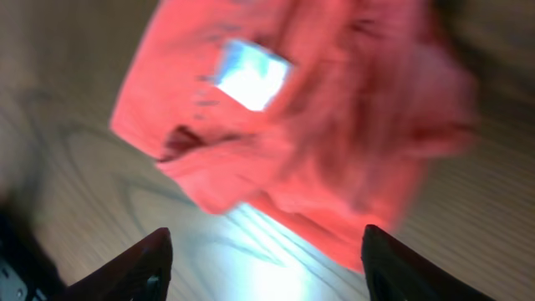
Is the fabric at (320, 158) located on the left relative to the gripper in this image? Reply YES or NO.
NO.
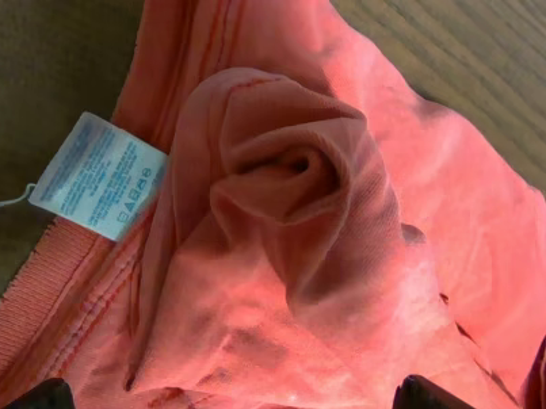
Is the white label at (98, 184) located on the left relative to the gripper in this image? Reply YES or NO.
YES.
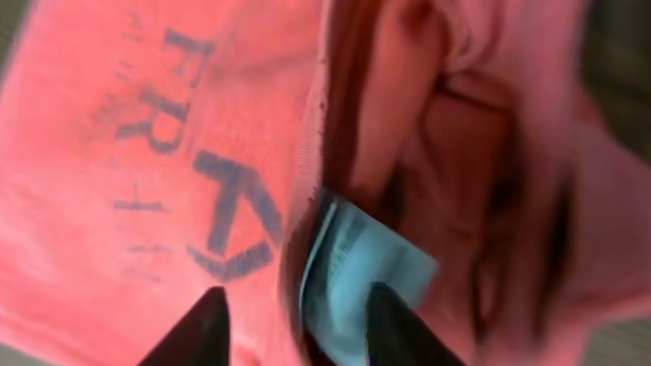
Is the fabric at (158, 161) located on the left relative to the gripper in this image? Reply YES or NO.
YES.
